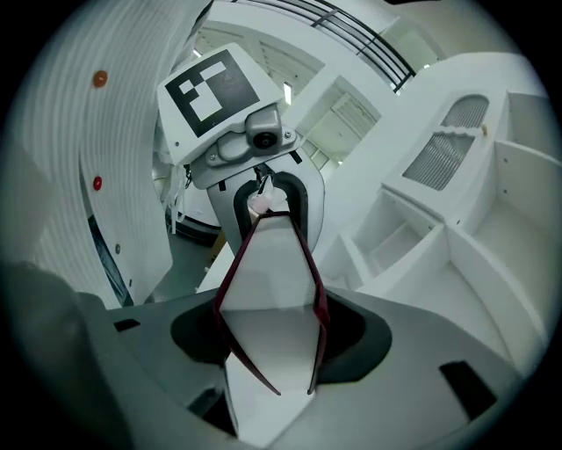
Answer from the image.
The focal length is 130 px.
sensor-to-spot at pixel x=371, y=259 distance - 21.5 inches
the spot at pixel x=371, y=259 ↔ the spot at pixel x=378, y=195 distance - 11.9 inches
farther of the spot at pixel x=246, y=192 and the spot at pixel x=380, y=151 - the spot at pixel x=380, y=151
